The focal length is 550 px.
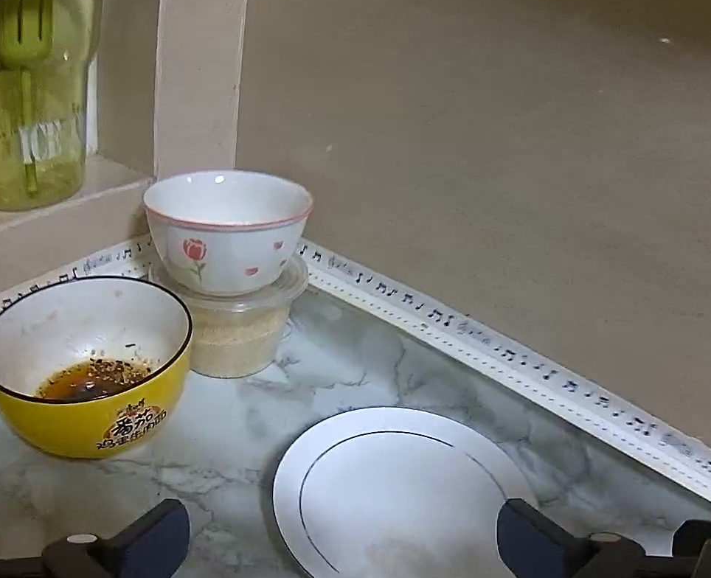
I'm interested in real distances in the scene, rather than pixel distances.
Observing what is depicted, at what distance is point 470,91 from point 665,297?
0.16 meters

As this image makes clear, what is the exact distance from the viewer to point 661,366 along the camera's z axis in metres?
0.29

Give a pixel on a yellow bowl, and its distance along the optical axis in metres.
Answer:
(88, 374), 0.346 metres

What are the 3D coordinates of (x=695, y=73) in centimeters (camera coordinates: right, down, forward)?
(17.2, -11.8, 23.0)

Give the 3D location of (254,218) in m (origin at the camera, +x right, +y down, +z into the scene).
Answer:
(-0.074, -0.053, 0.405)

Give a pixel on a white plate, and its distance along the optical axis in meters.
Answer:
(400, 511), 0.305 meters

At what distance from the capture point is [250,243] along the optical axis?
0.33m

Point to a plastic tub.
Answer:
(240,338)

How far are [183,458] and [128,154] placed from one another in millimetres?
244

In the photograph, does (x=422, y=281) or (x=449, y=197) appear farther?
(x=422, y=281)

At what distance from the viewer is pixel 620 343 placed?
30.6 centimetres

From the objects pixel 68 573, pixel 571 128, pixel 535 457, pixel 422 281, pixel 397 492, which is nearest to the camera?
pixel 68 573

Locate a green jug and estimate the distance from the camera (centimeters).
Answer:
[22,54], 28.9 centimeters

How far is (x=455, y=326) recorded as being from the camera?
374 mm

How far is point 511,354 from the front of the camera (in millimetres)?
354

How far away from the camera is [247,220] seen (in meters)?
0.41

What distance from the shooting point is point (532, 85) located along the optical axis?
0.29 m

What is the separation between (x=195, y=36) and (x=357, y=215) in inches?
7.21

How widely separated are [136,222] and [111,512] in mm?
217

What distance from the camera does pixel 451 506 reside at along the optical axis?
0.31m

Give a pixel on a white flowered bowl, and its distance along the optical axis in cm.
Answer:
(229, 231), 31.5 cm

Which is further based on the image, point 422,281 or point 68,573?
point 422,281
